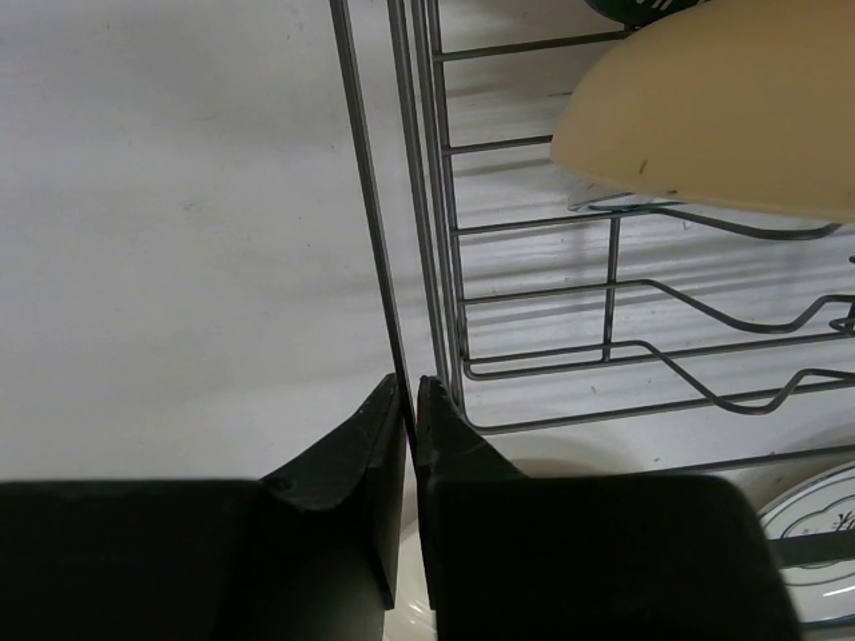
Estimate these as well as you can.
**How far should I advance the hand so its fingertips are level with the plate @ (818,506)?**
Approximately 3.5 cm

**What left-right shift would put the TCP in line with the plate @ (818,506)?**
Right by 25.0 cm

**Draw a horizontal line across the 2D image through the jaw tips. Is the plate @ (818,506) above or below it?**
Below

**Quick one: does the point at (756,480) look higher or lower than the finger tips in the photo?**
Lower

